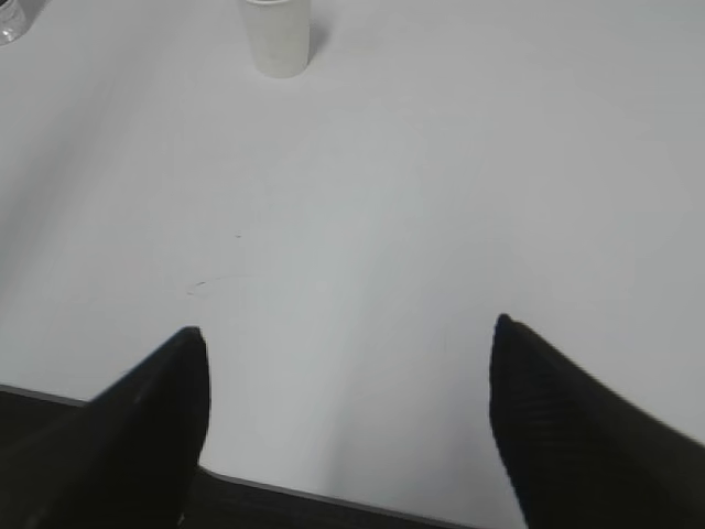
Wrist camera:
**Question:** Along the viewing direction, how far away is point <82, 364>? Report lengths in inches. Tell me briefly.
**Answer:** 13.8 inches or so.

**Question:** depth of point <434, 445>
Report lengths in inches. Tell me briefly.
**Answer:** Somewhere near 12.7 inches.

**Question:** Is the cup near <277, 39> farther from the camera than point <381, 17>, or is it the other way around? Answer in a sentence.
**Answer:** Point <381, 17> is further.

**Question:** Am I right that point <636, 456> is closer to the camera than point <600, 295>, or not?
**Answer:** Yes.

